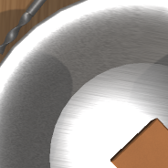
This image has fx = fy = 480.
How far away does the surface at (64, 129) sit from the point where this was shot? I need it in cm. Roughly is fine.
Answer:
34 centimeters.
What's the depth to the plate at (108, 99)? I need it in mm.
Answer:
343 millimeters or so.
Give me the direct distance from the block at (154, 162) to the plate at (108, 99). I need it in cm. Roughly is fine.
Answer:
About 7 centimeters, straight-line.
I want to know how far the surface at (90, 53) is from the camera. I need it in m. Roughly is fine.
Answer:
It's 0.34 meters away.
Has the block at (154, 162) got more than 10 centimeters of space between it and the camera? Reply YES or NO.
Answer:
YES
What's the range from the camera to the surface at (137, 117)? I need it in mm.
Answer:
Somewhere near 340 millimeters.
